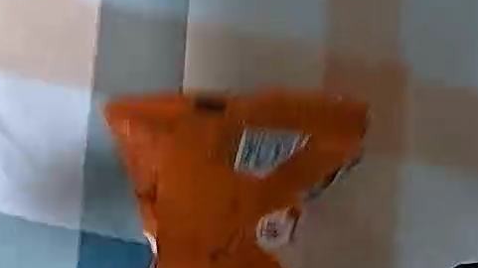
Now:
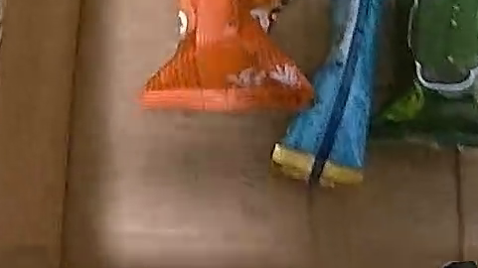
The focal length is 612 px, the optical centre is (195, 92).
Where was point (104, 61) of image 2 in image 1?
out of view
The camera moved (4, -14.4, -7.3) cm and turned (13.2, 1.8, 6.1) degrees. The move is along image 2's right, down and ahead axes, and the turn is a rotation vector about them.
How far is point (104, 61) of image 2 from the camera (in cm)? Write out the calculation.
Match in image 1: out of view, so can't triangulate
Depth by eye ≈ 30.1 cm
